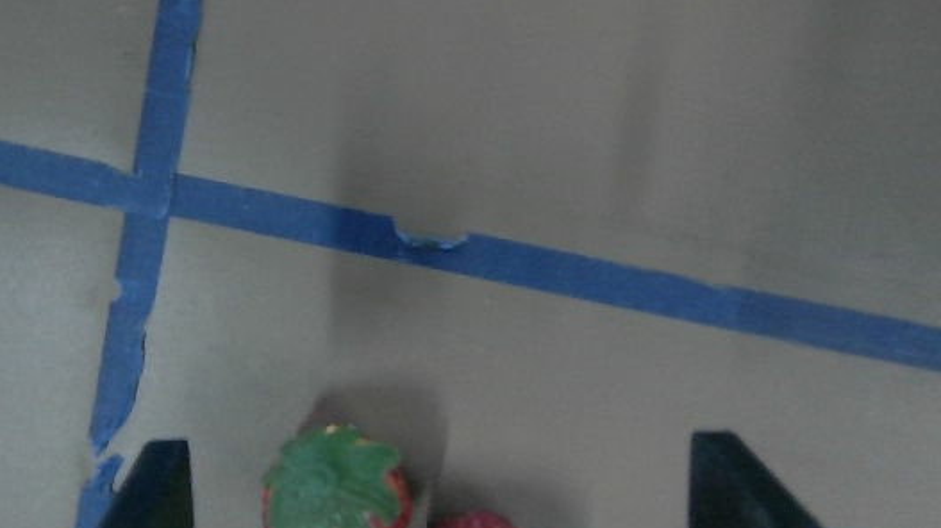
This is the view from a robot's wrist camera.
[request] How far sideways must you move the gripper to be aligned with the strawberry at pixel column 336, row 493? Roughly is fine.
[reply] Something like 0.02m to the left.
